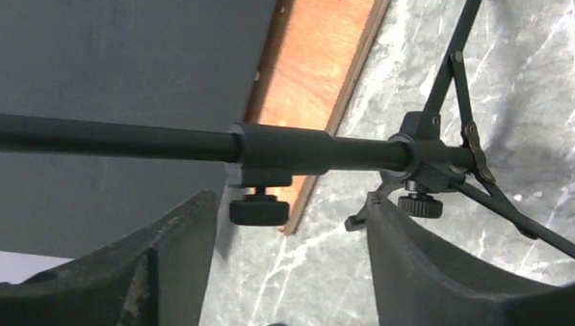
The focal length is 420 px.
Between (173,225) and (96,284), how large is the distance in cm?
4.0

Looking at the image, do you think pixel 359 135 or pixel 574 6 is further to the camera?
pixel 359 135

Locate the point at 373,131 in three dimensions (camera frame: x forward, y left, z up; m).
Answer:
(0.310, -0.064, 0.024)

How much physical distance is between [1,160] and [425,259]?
1.413ft

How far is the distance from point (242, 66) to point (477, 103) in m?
0.225

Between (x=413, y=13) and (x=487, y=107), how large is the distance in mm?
90

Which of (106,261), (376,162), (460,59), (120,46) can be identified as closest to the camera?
(106,261)

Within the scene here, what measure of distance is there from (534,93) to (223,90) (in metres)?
0.271

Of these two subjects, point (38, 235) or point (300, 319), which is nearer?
point (300, 319)

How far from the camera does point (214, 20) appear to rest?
371 mm

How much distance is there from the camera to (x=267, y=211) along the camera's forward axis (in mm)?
151

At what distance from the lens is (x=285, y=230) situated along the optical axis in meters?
0.386

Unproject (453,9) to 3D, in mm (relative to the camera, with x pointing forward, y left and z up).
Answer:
(254, -104, 96)

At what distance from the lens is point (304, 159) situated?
153mm

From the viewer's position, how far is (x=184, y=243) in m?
0.110

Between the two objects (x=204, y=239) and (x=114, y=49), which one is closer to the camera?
(x=204, y=239)

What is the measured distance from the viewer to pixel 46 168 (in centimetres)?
40.9

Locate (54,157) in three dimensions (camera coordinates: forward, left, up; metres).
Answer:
(0.405, 0.221, 0.005)

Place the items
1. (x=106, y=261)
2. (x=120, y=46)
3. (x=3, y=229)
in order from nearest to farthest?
1. (x=106, y=261)
2. (x=120, y=46)
3. (x=3, y=229)

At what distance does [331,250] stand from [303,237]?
1.57 inches

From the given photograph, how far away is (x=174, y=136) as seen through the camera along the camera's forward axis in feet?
0.438

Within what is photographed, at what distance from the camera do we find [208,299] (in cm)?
54.7

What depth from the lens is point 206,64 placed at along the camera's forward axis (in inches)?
15.26
